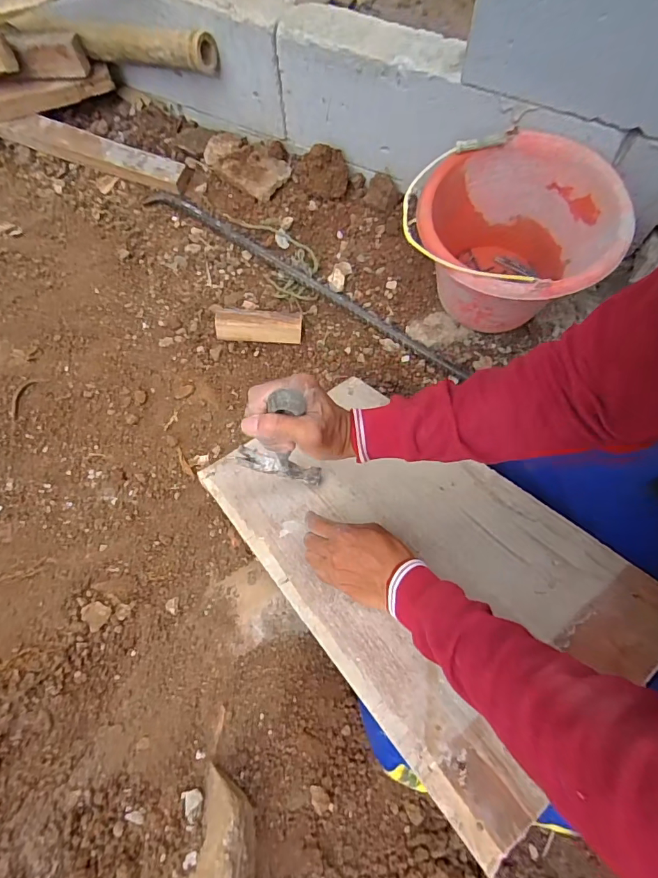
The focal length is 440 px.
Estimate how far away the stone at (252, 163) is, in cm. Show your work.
Edge pixels: (208, 139), (284, 184)
True size ≈ 18.8 cm
Size in the image = sqrt((284 - 208)^2 + (184 - 139)^2) = 88 px
Depth = focal length * true size / size in the image = 440 * 18.8 / 88 = 94.0 cm
